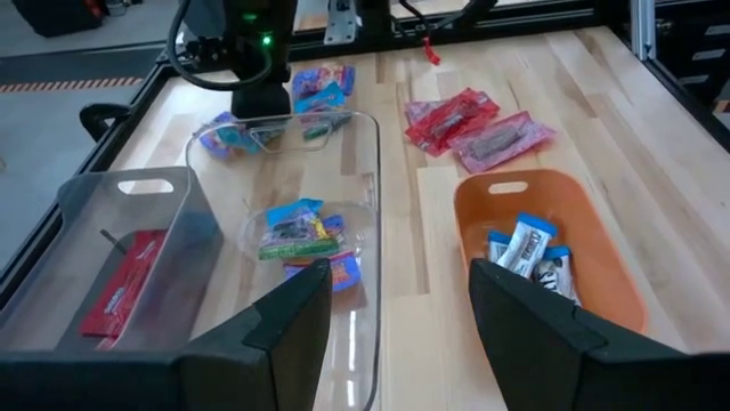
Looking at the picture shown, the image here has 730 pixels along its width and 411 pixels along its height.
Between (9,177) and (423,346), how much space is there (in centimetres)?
268.8

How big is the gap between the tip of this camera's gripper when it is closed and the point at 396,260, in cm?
23.5

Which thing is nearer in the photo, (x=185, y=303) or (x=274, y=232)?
(x=185, y=303)

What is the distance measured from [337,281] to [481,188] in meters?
0.150

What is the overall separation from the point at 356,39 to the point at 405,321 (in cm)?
47.1

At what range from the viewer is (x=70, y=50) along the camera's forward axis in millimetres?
3093

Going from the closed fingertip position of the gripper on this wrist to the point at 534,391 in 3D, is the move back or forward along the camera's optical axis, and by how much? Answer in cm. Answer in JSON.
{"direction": "back", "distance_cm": 3.7}

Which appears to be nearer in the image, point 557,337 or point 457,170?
point 557,337

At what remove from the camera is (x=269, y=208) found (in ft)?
1.328

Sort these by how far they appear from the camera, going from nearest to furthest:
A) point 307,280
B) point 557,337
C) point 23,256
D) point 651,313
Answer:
point 557,337 < point 307,280 < point 651,313 < point 23,256

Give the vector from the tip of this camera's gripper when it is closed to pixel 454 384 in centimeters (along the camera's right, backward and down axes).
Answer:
(5.3, -15.9, 10.9)

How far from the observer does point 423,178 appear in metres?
0.406

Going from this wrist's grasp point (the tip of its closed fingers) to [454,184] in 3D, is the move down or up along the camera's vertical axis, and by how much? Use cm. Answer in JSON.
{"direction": "up", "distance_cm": 4.5}

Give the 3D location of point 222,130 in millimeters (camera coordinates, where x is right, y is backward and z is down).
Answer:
(-186, -472, -100)

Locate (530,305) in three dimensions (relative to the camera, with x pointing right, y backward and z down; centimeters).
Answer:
(3.3, -7.5, 2.0)

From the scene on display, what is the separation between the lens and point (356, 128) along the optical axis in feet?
1.569

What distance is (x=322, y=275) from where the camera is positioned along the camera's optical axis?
9.1 centimetres

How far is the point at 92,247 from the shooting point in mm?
381

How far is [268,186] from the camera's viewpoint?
42.7cm

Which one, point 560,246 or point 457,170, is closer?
point 560,246

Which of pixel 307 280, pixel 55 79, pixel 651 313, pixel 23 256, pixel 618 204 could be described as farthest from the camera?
pixel 55 79

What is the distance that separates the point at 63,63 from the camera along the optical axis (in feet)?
9.634

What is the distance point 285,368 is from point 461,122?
42.2cm

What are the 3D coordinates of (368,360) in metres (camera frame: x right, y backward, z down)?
(0.001, -0.287, 0.117)

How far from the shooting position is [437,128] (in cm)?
44.4

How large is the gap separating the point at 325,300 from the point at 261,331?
1.13 inches

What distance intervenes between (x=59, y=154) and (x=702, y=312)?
277.7 cm
